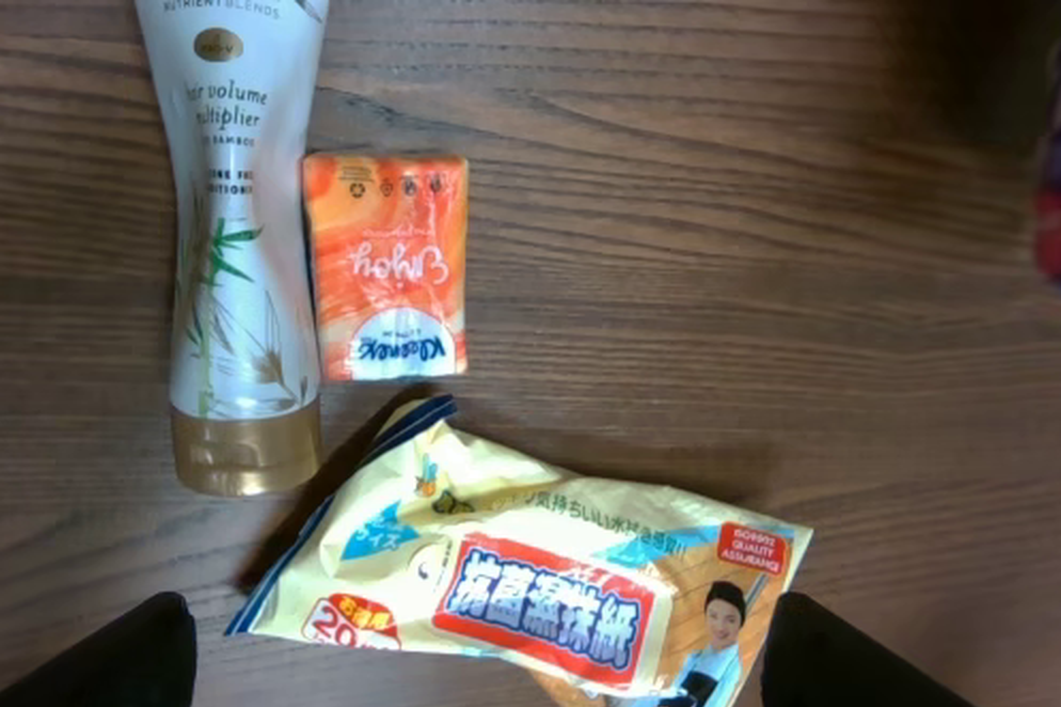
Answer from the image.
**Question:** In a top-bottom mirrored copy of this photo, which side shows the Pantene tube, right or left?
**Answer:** left

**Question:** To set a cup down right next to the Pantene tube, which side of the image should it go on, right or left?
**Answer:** left

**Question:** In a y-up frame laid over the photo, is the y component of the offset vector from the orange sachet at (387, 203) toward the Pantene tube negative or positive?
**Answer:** positive

